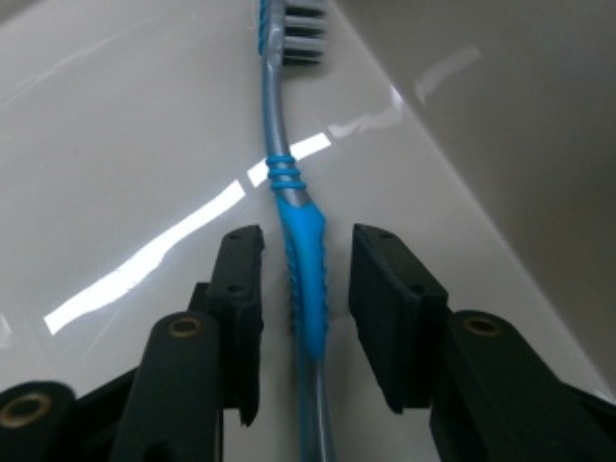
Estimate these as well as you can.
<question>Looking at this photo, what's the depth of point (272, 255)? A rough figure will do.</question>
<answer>Point (272, 255) sits about 5 inches away.</answer>
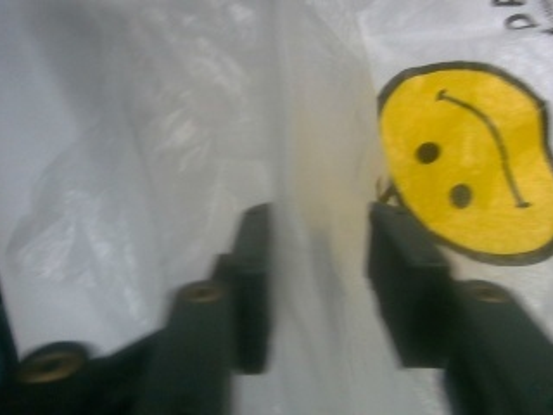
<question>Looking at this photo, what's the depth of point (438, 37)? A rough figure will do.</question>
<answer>Point (438, 37) sits about 9 inches away.</answer>
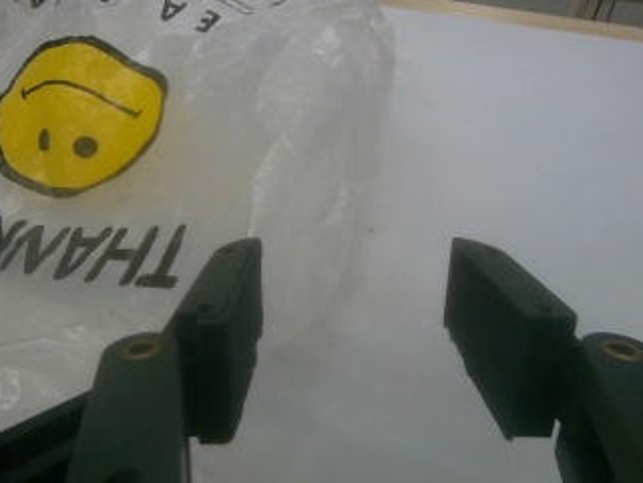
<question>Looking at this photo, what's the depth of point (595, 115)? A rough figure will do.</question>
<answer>Point (595, 115) sits about 12 inches away.</answer>
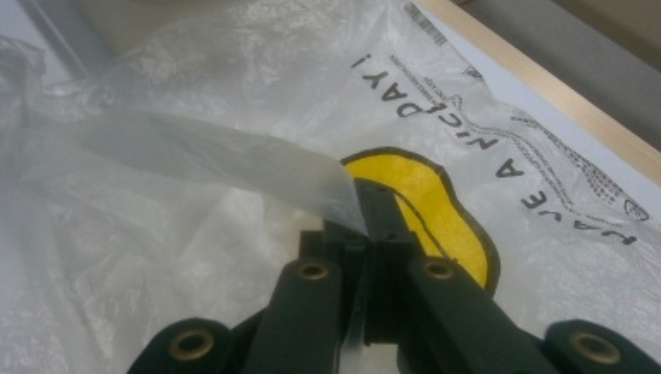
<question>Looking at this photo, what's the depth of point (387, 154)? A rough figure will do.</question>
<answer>Point (387, 154) sits about 9 inches away.</answer>
